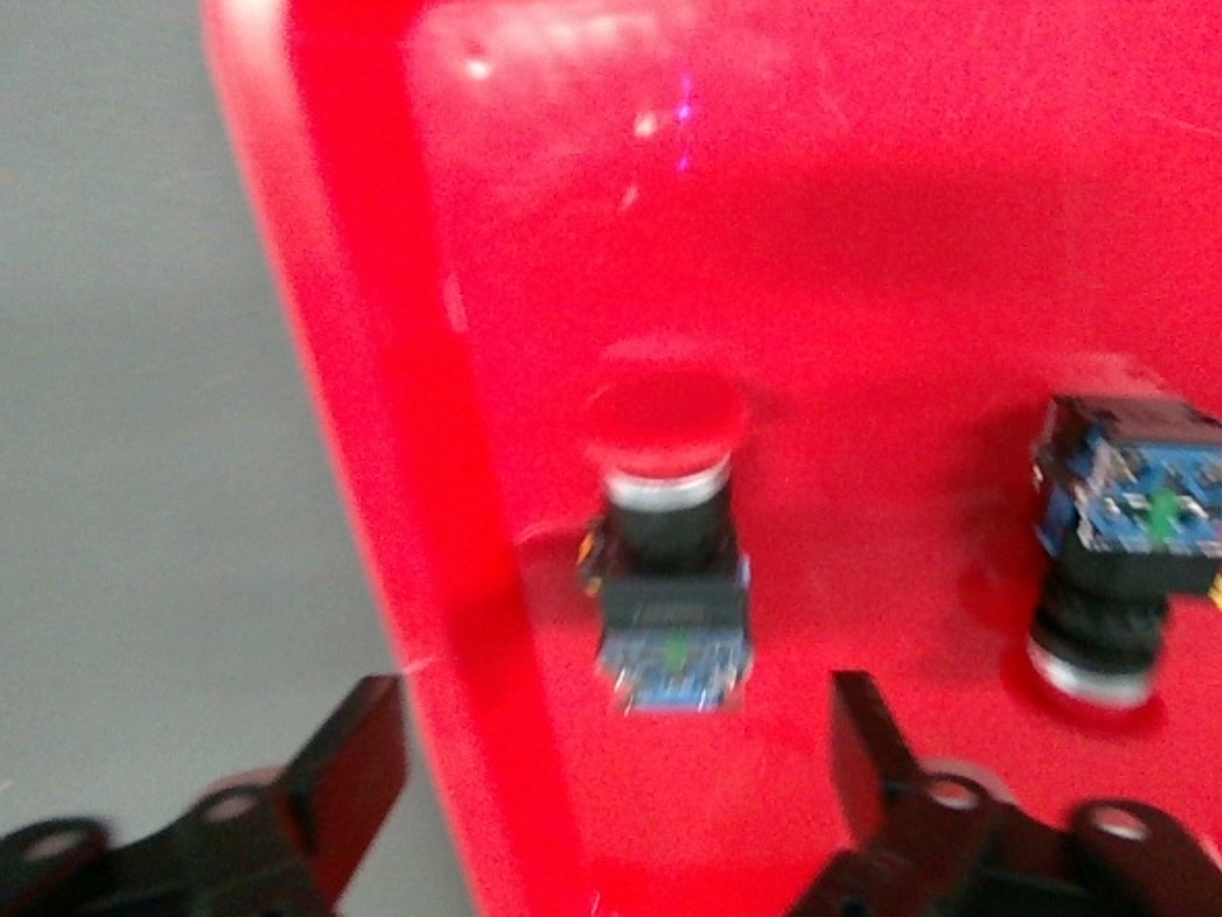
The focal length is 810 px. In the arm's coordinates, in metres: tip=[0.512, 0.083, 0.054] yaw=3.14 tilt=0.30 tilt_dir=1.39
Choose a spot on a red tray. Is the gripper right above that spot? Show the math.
Red tray: pixel (915, 179)
Where the gripper would land: (632, 650)
Gap right in the image ~ 0.062 m
Gap up in the image ~ 0.103 m
Image right, in the arm's axes = (cos(yaw), sin(yaw)) = (cos(3.14), sin(3.14)) = (-1.000, 0.002)
Image up, in the arm's axes = (-sin(yaw), cos(yaw)) = (-0.002, -1.000)
Move = gap right * image right + gap up * image up = 0.062 * (-1.000, 0.002) + 0.103 * (-0.002, -1.000) = (-0.062, -0.103) m
Target = tip + move = (0.512, 0.083) + (-0.062, -0.103) = (0.450, -0.020) m
Length of the move = sqrt((-0.062)**2 + (-0.103)**2) = 0.120 m
Lined up (within 0.02 m)? 0.120 >= 0.02, so no
